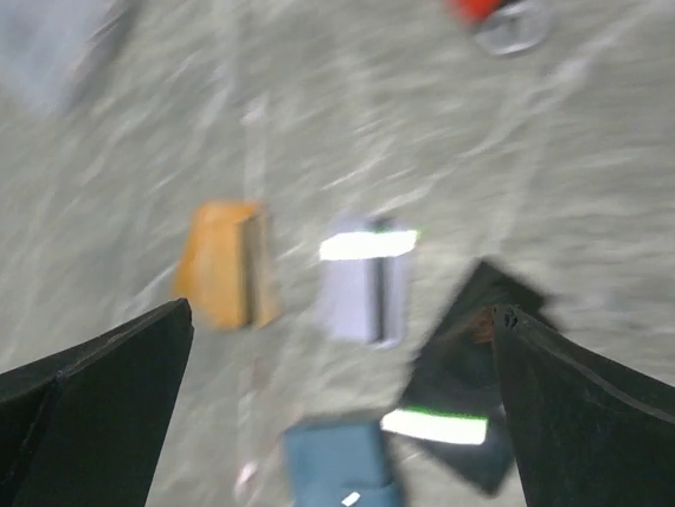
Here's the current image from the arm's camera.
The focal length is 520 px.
Measure the gap from the fingertips to the holder at (345, 477). [mm]
~254 millimeters

